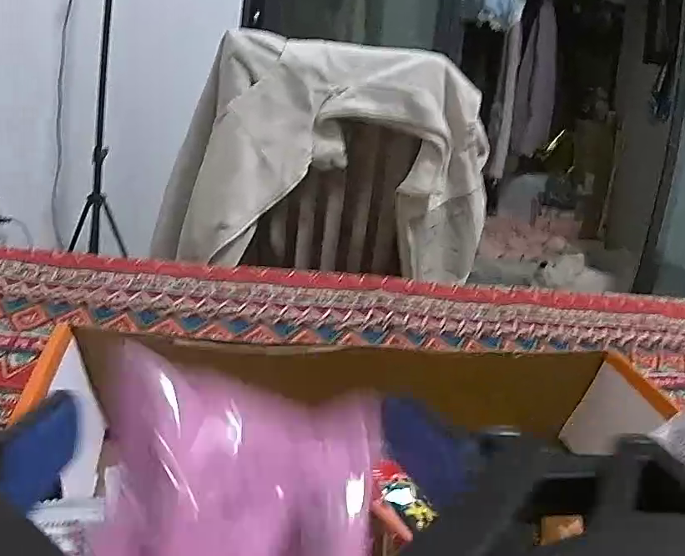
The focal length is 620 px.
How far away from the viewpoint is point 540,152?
365.5 centimetres

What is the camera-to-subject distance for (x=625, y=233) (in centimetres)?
344.2

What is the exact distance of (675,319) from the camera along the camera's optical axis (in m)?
0.645

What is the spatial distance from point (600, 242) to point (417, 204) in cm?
300.6

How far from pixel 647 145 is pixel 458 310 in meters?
3.320

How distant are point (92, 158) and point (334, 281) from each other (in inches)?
50.96

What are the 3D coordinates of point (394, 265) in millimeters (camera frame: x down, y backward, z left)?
(-24, -1210, -101)

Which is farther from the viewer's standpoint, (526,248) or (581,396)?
(526,248)

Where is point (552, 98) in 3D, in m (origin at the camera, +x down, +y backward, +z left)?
(-0.994, -3.337, -1.232)

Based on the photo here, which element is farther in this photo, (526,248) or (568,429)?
(526,248)

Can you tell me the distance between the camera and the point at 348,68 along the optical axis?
1.078 meters

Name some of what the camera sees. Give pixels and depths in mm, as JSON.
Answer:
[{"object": "pink snack packet", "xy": [240, 468], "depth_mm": 133}, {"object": "open cardboard box", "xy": [324, 359], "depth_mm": 328}]

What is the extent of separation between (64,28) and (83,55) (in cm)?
9.3

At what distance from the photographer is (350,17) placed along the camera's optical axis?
74.63 inches

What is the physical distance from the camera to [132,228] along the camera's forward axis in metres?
1.748

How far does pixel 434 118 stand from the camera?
109.6 cm

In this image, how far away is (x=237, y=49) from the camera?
1027 mm
